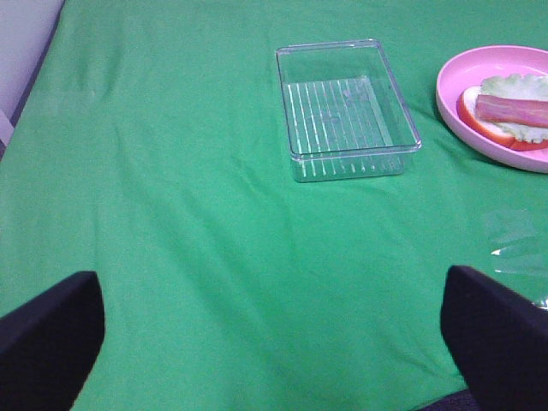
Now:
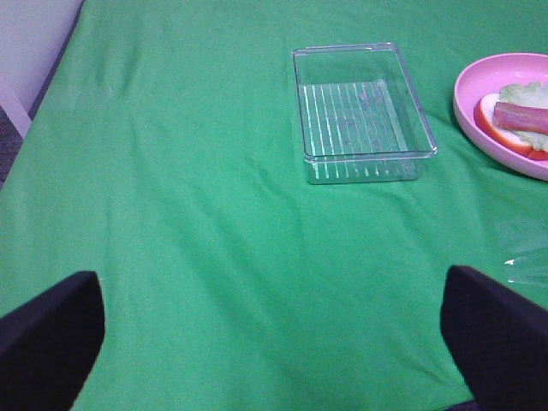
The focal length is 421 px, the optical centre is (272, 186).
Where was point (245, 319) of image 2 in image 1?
[237, 320]
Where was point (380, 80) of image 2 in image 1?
[364, 77]
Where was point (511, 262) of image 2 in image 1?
[497, 252]
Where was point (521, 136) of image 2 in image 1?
[503, 128]
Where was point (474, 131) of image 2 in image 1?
[457, 124]
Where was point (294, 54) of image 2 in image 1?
[278, 53]
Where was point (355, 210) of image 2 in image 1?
[343, 206]
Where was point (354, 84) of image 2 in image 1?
[337, 81]
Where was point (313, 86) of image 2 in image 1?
[298, 85]
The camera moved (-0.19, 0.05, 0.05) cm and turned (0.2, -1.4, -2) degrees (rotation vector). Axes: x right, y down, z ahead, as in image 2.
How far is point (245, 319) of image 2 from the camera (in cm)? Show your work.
Same point in image 1: (237, 320)
Lens distortion: small
With the camera's turn undone = (237, 320) rotated by (-0.2, 1.4, 2) degrees = (243, 320)
Shift in x = 243 - 245 = -2 px, too small to triangulate
Estimated depth ≈ 36.6 cm
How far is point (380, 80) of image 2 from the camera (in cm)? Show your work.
Same point in image 1: (364, 77)
Lens distortion: small
With the camera's turn undone = (364, 77) rotated by (-0.2, 1.4, 2) degrees = (379, 81)
Shift in x = 379 - 380 = -1 px, too small to triangulate
Estimated depth ≈ 56.5 cm
